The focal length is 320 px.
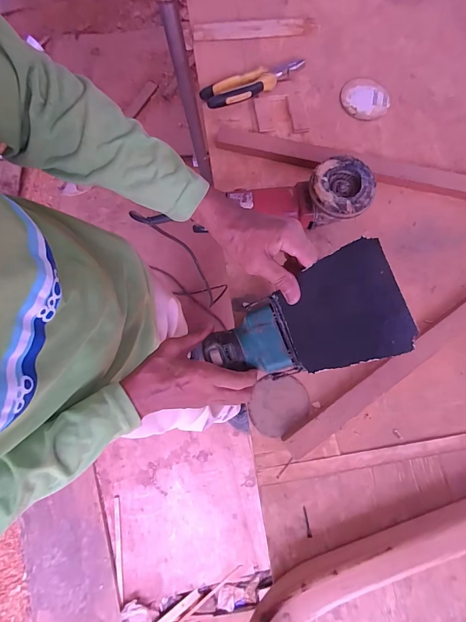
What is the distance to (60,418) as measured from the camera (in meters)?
0.360

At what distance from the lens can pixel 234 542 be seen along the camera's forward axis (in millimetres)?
1263

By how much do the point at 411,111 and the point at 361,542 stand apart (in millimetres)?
716

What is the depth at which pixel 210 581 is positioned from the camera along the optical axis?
4.138ft

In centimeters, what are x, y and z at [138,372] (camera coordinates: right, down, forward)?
(-11.2, 7.3, 39.0)

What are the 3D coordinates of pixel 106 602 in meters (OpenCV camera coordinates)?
(-0.452, 1.048, 1.199)

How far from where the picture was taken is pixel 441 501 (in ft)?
1.433

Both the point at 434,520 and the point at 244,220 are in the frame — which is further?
the point at 434,520

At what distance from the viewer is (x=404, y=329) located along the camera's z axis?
0.920 ft

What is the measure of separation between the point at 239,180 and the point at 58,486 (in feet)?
1.652

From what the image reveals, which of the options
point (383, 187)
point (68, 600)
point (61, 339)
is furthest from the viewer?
point (68, 600)

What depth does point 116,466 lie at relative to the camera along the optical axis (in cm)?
131.6

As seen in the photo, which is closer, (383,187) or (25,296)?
(25,296)

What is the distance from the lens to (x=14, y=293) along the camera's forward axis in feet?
0.864

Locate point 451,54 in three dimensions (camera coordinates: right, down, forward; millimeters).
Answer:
(421, -493, 583)

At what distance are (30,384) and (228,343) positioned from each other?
0.706ft

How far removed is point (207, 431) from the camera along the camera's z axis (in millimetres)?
1328

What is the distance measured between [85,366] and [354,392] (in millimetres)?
360

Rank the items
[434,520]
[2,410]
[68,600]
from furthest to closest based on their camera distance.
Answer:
[68,600], [434,520], [2,410]

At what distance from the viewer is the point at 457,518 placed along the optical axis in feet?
1.349

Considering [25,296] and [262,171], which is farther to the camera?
[262,171]

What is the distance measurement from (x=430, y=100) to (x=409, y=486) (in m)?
0.678

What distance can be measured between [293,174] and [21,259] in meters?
0.442
